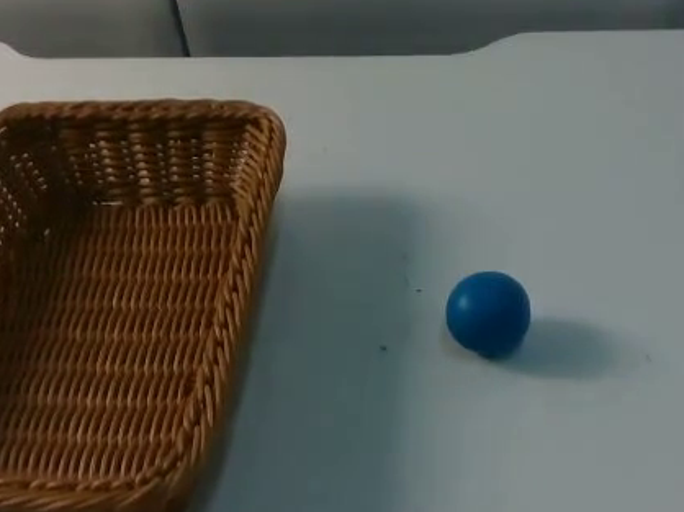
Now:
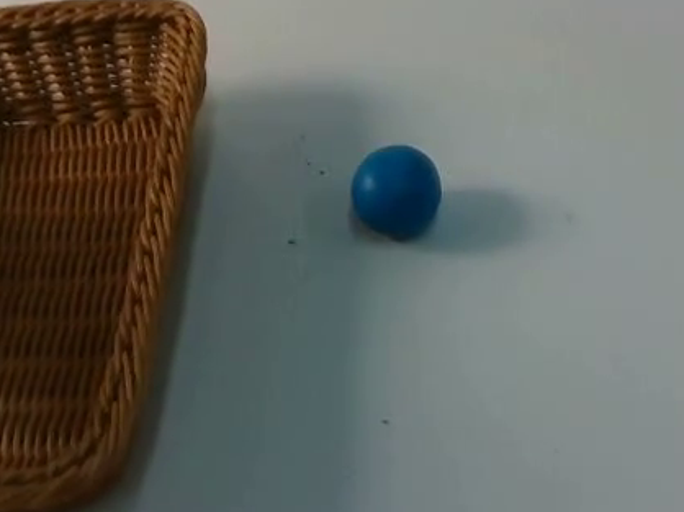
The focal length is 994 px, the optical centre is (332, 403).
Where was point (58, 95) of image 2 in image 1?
[145, 181]
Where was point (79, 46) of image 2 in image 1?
[170, 139]
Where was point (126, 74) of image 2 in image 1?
[208, 166]
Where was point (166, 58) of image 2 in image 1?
[246, 154]
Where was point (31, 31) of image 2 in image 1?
[129, 123]
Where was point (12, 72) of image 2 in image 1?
[106, 158]
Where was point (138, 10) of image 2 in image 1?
[226, 112]
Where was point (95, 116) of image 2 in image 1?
[176, 202]
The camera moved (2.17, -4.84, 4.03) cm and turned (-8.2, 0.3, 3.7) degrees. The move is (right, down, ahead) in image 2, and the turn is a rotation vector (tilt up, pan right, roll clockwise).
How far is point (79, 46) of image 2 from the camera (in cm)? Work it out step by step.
In image 1: (170, 139)
Lens distortion: small
With the camera's turn undone = (170, 139) rotated by (8.2, -0.3, -3.7) degrees = (134, -9)
Disparity in x = 134 - 79 = 55 px
Pixels from centre = 134 - 332 = -198 px
Depth = (focal length * move right - pixels from centre * move ahead) / disparity = (994 * 2.17 - (-198) * 4.03) / 55 = (2156.98 - (-797.94)) / 55 = 2954.92 / 55 = 53.7 cm
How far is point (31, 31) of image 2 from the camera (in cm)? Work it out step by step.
In image 1: (129, 123)
Lens distortion: small
With the camera's turn undone = (129, 123) rotated by (8.2, -0.3, -3.7) degrees = (89, -23)
Disparity in x = 89 - 31 = 58 px
Pixels from centre = 89 - 332 = -243 px
Depth = (focal length * move right - pixels from centre * move ahead) / disparity = (994 * 2.17 - (-243) * 4.03) / 58 = (2156.98 - (-979.29)) / 58 = 3136.27 / 58 = 54.1 cm
